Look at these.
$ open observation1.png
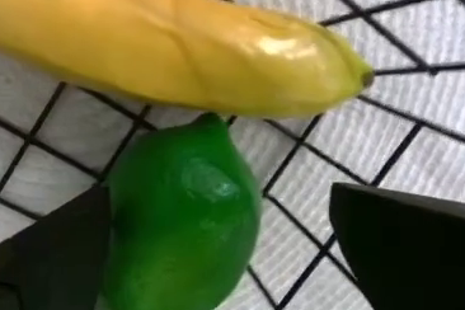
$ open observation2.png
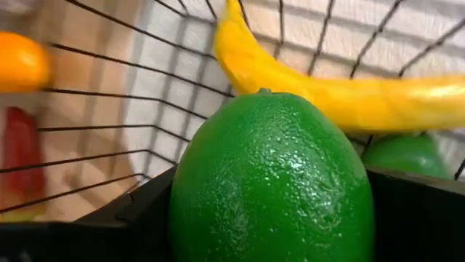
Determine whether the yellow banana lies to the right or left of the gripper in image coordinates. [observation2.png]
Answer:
right
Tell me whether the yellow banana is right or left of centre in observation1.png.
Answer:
left
